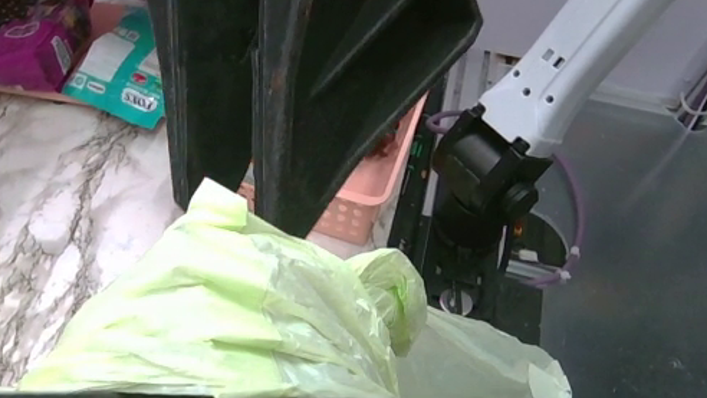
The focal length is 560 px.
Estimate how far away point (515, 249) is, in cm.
57.3
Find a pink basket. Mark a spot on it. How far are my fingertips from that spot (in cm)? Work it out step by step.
Where the fingertips would meet: pixel (251, 303), depth ≈ 14.9 cm
Pink basket: pixel (349, 219), depth ≈ 53.3 cm
Ahead = object depth − fingertip depth = 53.3 − 14.9 = 38.4 cm
Right of the fingertips ≈ 7.7 cm
Down from the fingertips ≈ -3.1 cm
Straight-line distance = √(ahead² + right² + down²) = √(38.4² + 7.7² + (-3.1)²) = 39.3 cm
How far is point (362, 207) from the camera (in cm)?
50.9
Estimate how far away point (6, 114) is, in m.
0.67
